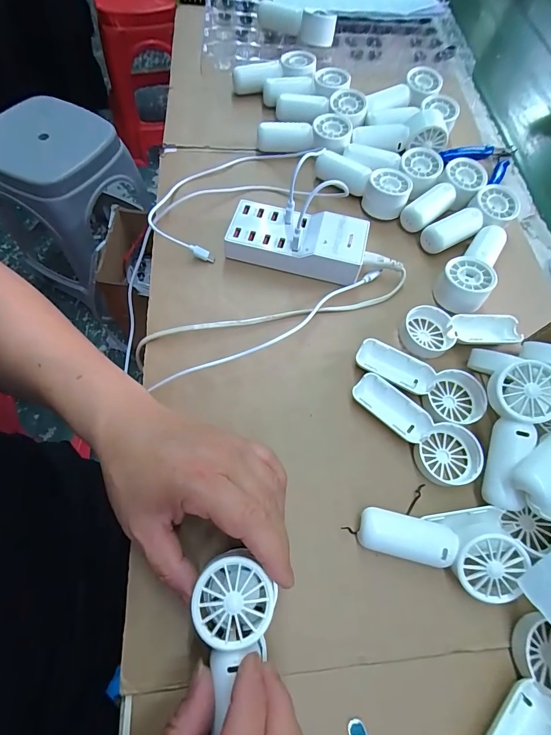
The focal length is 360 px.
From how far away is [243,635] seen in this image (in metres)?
0.20

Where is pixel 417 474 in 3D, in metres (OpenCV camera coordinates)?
(0.114, 0.085, 0.290)

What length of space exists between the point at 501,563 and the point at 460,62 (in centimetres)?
66.3

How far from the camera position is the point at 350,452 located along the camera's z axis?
0.976 feet

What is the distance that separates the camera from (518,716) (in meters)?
0.23

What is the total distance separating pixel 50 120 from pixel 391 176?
0.86 m

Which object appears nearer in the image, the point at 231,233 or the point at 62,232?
the point at 231,233

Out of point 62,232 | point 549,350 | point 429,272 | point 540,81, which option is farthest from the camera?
point 540,81

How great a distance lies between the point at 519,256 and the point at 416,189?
0.14 m

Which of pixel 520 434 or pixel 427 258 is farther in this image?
pixel 427 258

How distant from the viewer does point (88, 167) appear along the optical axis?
2.850 feet

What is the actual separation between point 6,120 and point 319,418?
1072 mm

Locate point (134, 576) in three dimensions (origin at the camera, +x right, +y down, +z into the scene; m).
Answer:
(-0.098, 0.145, 0.252)

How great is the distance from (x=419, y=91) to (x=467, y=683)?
61.2 centimetres

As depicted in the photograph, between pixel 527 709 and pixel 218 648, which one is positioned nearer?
pixel 218 648

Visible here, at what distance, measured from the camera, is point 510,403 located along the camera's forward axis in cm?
27.1

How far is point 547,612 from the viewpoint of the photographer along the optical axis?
220mm

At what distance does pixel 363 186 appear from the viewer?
40.0 centimetres

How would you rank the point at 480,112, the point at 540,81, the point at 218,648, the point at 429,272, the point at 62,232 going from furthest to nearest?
the point at 540,81
the point at 62,232
the point at 480,112
the point at 429,272
the point at 218,648

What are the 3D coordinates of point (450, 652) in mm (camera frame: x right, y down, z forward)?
(118, 192, 244)

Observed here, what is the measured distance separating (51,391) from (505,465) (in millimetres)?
329

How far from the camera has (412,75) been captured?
471mm

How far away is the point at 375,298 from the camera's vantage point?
35.9 cm
